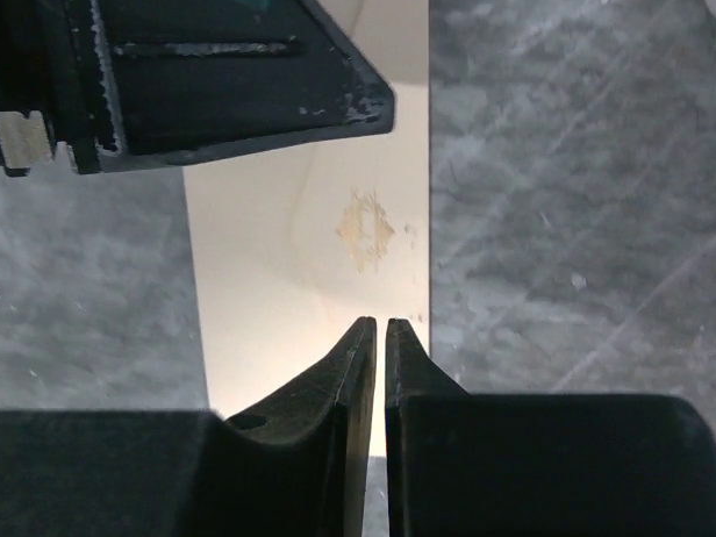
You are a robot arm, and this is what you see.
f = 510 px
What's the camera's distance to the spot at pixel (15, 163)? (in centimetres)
8.8 cm
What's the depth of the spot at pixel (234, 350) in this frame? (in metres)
0.250 m
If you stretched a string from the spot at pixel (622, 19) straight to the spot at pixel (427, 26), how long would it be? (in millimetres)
74 mm
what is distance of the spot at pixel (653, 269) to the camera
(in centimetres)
19.9 cm
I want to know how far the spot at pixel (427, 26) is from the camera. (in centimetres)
19.8 cm
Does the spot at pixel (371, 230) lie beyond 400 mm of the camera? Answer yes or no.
No
